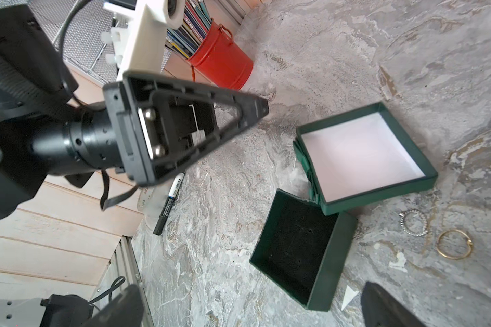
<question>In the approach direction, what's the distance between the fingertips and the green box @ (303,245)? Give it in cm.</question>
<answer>approx. 11 cm</answer>
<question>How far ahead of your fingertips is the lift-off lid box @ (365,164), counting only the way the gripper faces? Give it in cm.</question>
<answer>approx. 11 cm</answer>
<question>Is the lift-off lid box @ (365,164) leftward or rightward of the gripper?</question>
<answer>right</answer>
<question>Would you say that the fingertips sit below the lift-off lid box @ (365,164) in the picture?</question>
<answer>yes</answer>
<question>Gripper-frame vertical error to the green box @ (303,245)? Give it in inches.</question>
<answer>down by 3 in</answer>
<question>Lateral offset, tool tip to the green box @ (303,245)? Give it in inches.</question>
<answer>right by 2 in</answer>
